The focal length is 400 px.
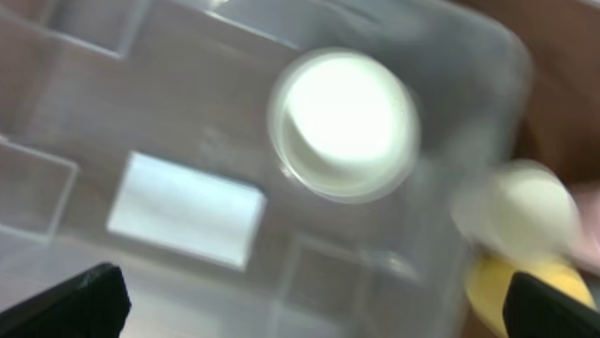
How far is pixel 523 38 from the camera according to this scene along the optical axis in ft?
1.36

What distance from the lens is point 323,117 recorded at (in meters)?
0.34

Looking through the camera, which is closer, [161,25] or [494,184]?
[494,184]

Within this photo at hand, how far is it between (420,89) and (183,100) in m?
0.22

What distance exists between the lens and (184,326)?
362 millimetres

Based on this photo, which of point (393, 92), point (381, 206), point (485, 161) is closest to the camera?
point (485, 161)

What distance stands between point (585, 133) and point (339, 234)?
295mm

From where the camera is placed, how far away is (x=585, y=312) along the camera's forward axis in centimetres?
6.9

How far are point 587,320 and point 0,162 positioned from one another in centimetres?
41.8

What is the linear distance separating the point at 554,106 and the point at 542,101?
15mm

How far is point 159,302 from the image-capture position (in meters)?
0.36

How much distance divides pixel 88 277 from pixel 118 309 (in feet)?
0.05

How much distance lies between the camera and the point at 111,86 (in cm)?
36.0

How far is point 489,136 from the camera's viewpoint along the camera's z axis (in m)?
0.27

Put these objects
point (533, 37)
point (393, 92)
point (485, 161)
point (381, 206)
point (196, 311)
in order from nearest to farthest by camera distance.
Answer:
point (485, 161), point (393, 92), point (196, 311), point (381, 206), point (533, 37)

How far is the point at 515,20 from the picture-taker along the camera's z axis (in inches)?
16.33

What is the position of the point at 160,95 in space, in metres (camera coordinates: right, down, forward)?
(-0.128, -0.067, 0.365)

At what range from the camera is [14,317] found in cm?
7.2

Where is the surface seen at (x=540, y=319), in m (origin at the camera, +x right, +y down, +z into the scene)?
(0.047, 0.029, 0.076)

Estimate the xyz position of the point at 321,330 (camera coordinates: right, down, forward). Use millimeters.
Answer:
(21, 152, 377)

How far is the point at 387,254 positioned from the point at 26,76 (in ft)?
1.21

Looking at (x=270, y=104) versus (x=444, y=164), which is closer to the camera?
(x=444, y=164)

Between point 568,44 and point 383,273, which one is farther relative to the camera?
point 568,44
